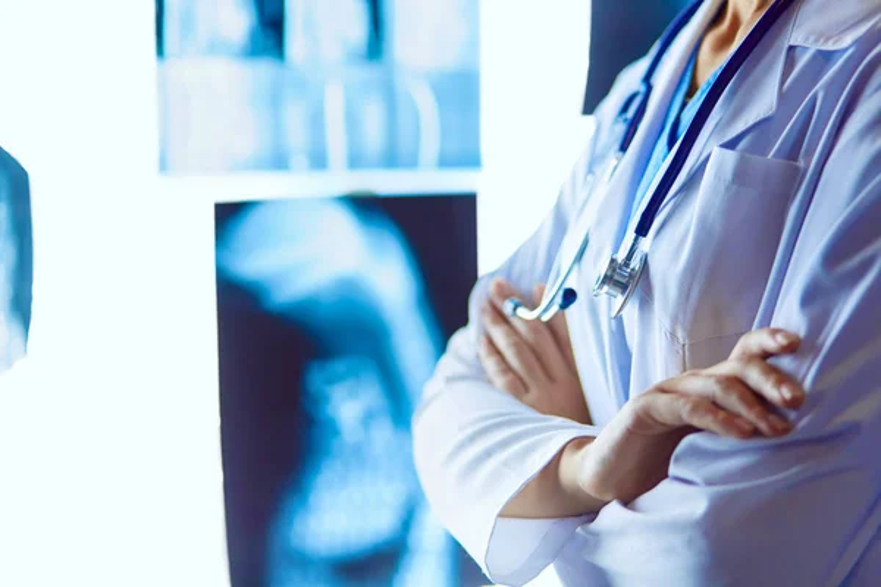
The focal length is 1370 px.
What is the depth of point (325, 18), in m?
1.162
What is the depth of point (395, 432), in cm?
125.4
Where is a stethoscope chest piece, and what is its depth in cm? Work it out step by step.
Location: (621, 279)
Edge pixels: (613, 317), (639, 248)
Size in pixels = √((639 − 613)² + (317 − 248)²) = 74 px
Real size ≈ 5.0 cm
Distance from the camera = focal length × real size ÷ size in pixels = 1370 × 5.0 ÷ 74 = 92.6 cm
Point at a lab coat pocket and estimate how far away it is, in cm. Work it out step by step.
Location: (720, 247)
Edge pixels: (687, 367), (755, 156)
Size in pixels = √((755 − 687)² + (367 − 156)²) = 222 px
Real size ≈ 14.2 cm
Distance from the camera = focal length × real size ÷ size in pixels = 1370 × 14.2 ÷ 222 = 87.6 cm
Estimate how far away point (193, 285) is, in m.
1.159
